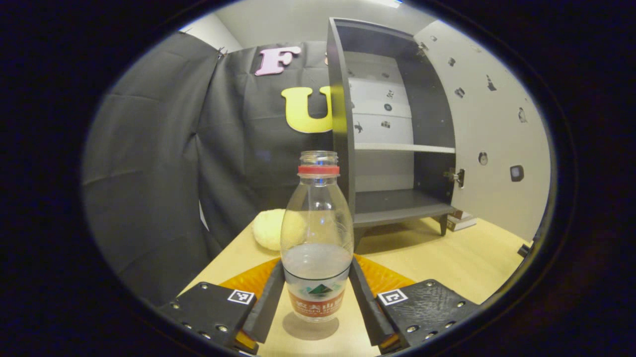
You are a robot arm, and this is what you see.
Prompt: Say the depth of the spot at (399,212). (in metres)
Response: Approx. 0.409m

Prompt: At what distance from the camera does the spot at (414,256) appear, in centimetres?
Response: Approx. 36.6cm

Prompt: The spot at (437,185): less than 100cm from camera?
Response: Yes

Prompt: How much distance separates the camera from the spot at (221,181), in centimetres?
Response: Approx. 75.7cm

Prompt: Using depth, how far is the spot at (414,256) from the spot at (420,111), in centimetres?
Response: Approx. 65.1cm

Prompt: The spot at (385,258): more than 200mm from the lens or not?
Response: Yes

